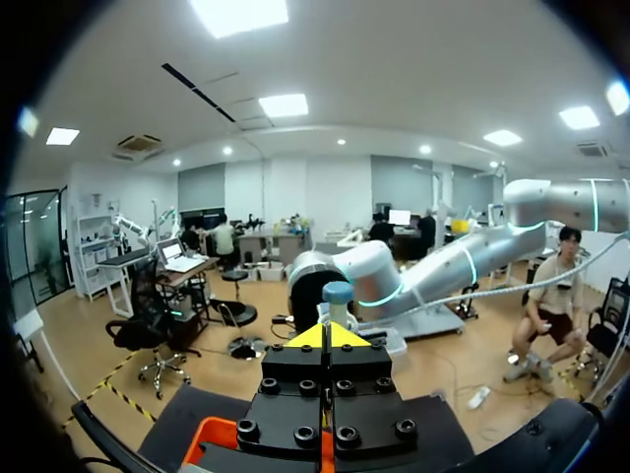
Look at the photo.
Query: Range to the spot at pixel (249, 394)? Use centimetres. Number only.
Result: 112
Query: If I drew a straight line from the spot at pixel (445, 114) to the spot at pixel (184, 349), how long would it be? Use centimetres. Number only.
Result: 428
Query: Order the spot at pixel (356, 68) and the spot at pixel (166, 314) by distance to the camera: which is closest?
Result: spot at pixel (166, 314)
Query: What's the range from the camera to the spot at pixel (184, 349)? Use centimetres. Number only.
Result: 143
Query: Please identify which of the spot at pixel (445, 114) and the spot at pixel (238, 138) is nearest the camera.
Result: spot at pixel (445, 114)
